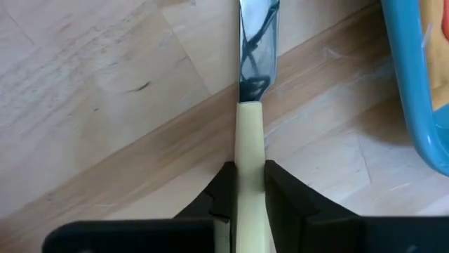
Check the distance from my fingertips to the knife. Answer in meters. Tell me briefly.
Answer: My estimate: 0.068 metres.
